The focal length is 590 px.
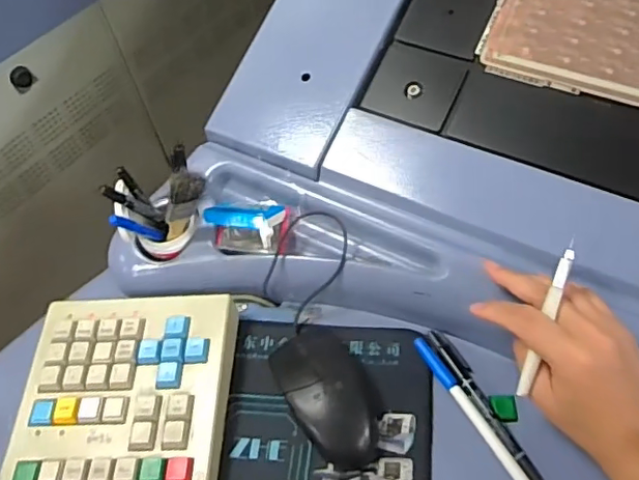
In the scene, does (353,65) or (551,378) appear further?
(353,65)

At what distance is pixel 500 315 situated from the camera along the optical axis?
0.400m

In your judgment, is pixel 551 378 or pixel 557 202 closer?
pixel 551 378

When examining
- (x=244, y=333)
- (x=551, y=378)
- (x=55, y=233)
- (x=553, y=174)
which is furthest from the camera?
(x=55, y=233)

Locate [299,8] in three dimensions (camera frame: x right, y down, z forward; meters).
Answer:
(-0.019, -0.226, 0.561)

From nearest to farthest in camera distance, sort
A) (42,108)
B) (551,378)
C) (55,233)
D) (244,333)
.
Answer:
(551,378)
(244,333)
(42,108)
(55,233)

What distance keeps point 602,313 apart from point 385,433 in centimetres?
18.3

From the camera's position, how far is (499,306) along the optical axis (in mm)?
400

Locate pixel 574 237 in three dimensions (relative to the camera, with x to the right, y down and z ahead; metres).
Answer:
(0.206, -0.002, 0.464)

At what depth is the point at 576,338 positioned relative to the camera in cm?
37.3

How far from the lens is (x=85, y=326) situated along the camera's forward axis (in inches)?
19.76

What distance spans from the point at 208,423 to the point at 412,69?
34.1cm

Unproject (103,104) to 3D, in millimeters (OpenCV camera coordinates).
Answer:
(-367, -232, 1002)

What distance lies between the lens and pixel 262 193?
0.538 meters

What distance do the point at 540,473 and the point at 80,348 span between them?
14.48 inches

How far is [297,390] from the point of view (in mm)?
452

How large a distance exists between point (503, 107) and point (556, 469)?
0.286m

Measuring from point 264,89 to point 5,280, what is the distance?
69.4 cm

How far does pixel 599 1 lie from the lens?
477mm

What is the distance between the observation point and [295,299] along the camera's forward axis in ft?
1.767

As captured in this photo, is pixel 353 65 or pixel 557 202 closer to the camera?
pixel 557 202

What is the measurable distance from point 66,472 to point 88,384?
6.3 centimetres

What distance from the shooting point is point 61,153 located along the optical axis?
98.8 centimetres
